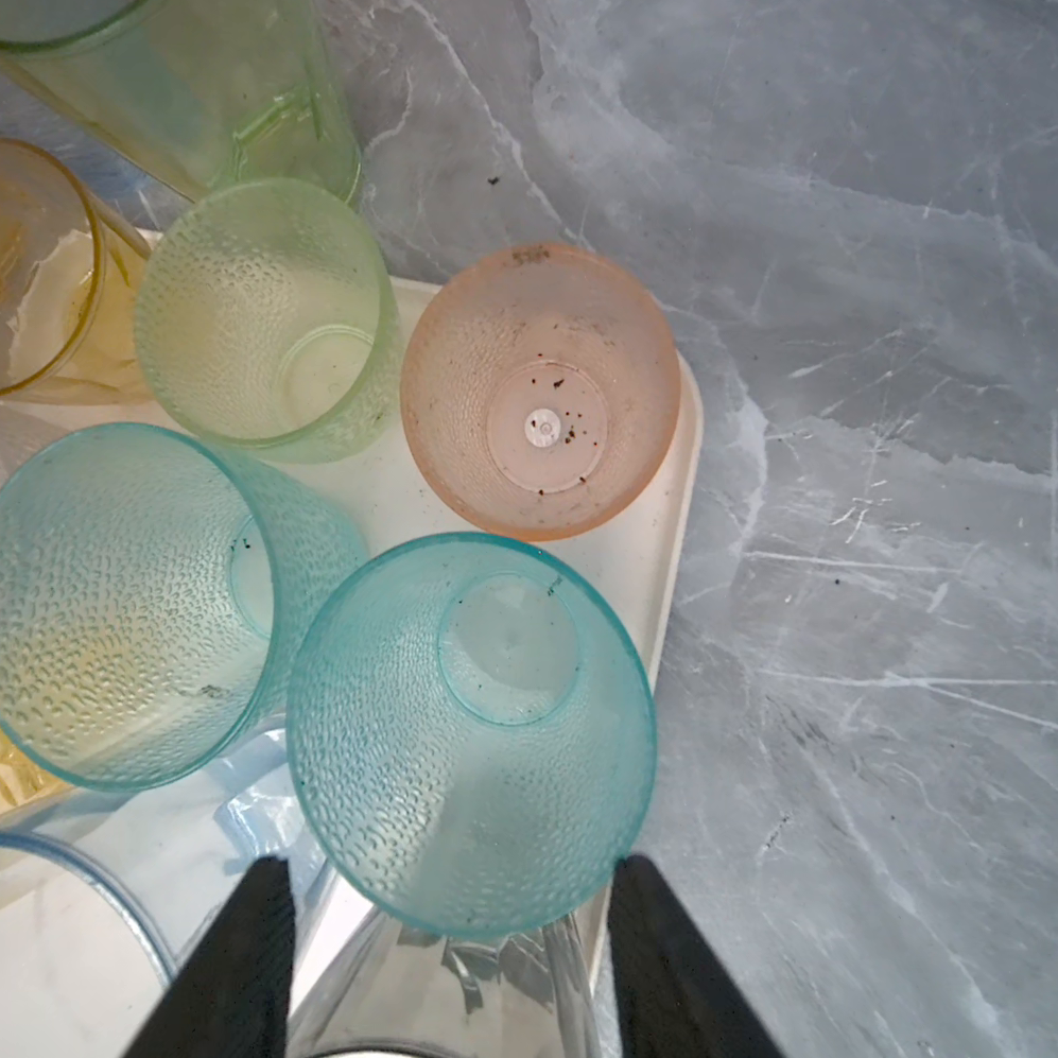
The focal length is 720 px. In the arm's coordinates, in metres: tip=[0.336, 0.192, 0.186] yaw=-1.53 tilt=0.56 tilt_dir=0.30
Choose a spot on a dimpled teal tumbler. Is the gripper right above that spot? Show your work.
Dimpled teal tumbler: pixel (469, 614)
Going straight down, the gripper lands at: (499, 762)
Gap right in the picture: about -0.006 m
Gap up in the picture: about 0.029 m
Picture right, in the arm's axes = (cos(yaw), sin(yaw)) = (cos(-1.53), sin(-1.53)) = (0.041, -0.999)
Picture up, in the arm's axes = (-sin(yaw), cos(yaw)) = (0.999, 0.041)
Move = gap right * picture right + gap up * picture up = -0.006 * (0.041, -0.999) + 0.029 * (0.999, 0.041) = (0.029, 0.007) m
New position = tip + move = (0.336, 0.192) + (0.029, 0.007) = (0.365, 0.199) m
Length of the move = sqrt(0.029^2 + 0.007^2) = 0.030 m
Lined up (within 0.02 m)? 0.030 >= 0.02, so no
